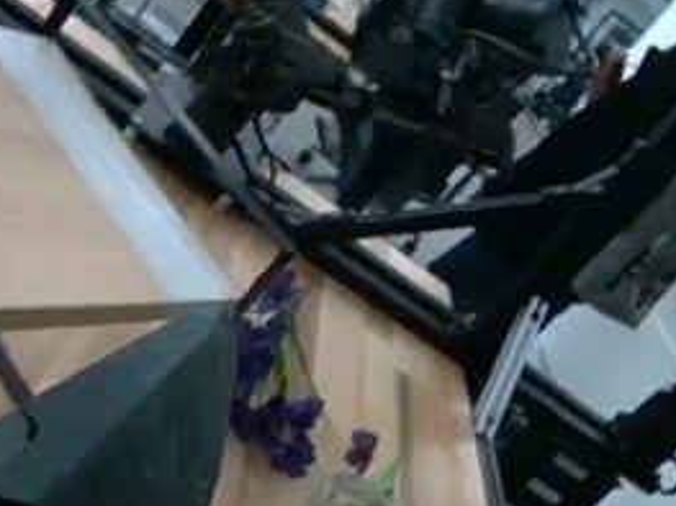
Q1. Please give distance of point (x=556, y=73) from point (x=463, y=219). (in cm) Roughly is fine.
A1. 21 centimetres.

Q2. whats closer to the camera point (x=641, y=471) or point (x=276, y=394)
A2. Point (x=276, y=394).

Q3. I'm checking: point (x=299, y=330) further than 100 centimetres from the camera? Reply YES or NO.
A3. NO.

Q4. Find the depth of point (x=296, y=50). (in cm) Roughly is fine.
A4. 75 centimetres.

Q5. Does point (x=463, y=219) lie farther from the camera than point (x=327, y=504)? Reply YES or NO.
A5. YES.

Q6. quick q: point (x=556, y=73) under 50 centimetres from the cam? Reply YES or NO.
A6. NO.

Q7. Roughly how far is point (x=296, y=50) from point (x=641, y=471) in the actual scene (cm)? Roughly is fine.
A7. 59 centimetres.

